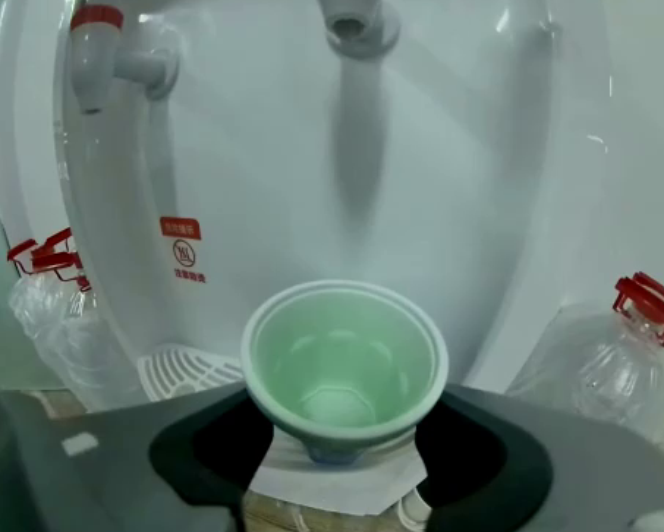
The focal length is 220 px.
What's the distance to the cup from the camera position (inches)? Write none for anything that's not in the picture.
3.8 in

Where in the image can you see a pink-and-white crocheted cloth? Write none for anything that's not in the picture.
none

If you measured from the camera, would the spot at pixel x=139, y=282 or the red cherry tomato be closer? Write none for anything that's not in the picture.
none

